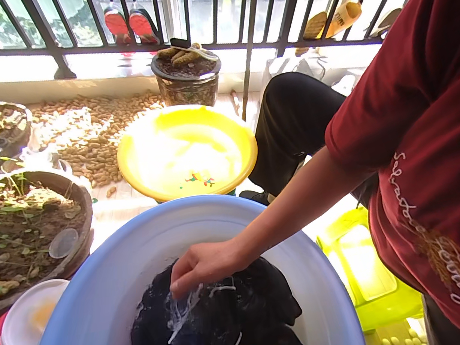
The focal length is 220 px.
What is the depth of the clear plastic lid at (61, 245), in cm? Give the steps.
Endpoints: (73, 228), (53, 258)
Physical span ≈ 8.9 cm
Span in the image = √((73 − 53)² + (258 − 228)²) = 36 px
Depth = focal length × physical span / span in the image = 220 × 8.9 / 36 = 54.4 cm
